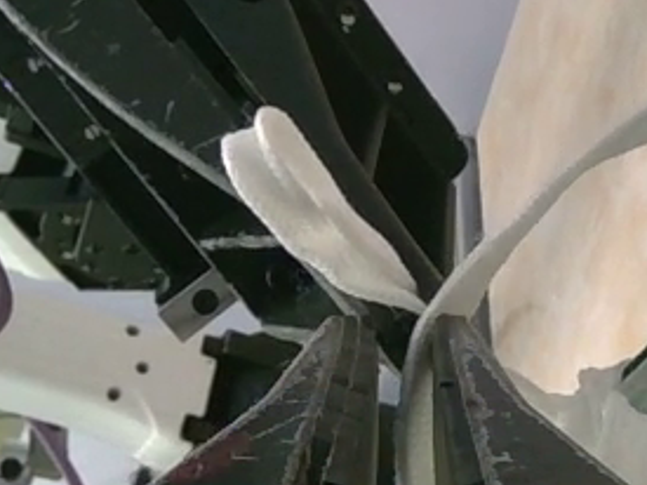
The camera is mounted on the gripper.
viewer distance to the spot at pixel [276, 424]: 4.0 in
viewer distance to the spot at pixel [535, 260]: 19.7 in
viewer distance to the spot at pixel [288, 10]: 7.3 in
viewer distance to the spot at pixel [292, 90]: 7.2 in
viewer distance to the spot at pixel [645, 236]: 14.1 in
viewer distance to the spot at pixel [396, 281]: 6.3 in
